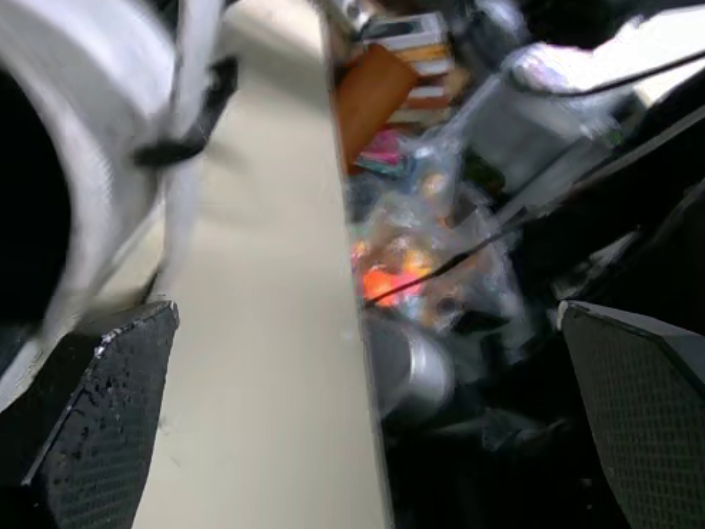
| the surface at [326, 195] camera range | 23.9 cm |
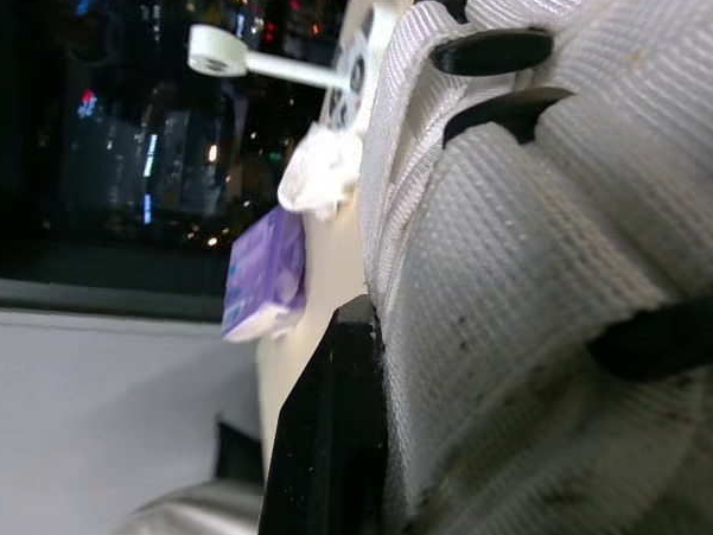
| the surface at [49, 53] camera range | 82.2 cm |
